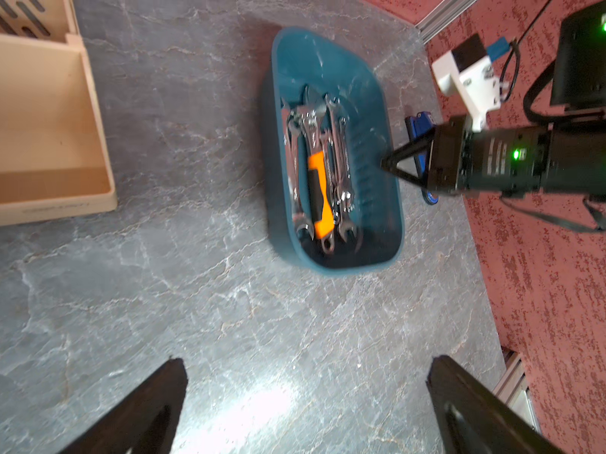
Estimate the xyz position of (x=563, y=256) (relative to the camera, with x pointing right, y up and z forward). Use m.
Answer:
(0.509, -0.054, 0.487)

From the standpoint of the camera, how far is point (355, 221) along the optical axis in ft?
1.175

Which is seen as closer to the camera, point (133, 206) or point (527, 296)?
point (133, 206)

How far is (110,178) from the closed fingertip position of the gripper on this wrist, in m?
0.170

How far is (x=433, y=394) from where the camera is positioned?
93 millimetres

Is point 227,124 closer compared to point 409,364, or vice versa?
point 227,124

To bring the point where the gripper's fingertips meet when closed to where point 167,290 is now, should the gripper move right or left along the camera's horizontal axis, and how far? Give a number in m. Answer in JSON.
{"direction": "left", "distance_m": 0.118}

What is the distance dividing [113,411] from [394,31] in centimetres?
64.8

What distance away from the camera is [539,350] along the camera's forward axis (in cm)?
54.1

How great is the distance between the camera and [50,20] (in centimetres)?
20.4

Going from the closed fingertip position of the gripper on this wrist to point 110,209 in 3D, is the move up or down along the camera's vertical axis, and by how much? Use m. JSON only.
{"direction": "up", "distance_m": 0.063}

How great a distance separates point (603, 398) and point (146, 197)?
2.698 ft

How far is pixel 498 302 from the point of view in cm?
58.9

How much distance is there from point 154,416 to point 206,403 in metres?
0.174

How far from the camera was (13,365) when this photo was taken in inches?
6.68

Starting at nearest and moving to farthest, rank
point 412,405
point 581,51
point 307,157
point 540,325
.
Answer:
1. point 581,51
2. point 307,157
3. point 412,405
4. point 540,325

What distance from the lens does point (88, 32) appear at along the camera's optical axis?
22.3 cm

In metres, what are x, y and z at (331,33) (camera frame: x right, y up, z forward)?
(0.046, 0.289, 0.402)

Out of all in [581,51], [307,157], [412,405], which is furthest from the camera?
[412,405]

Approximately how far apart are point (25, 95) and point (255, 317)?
223 mm

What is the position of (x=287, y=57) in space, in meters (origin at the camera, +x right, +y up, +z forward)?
(-0.018, 0.191, 0.305)

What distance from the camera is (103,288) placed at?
200mm

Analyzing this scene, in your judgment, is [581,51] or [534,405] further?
[534,405]

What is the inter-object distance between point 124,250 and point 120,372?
87 mm

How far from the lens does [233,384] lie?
9.33 inches

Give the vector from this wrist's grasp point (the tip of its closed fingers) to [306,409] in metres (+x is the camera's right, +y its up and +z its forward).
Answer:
(0.002, -0.133, 0.178)

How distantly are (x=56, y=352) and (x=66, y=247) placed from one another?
0.069 metres
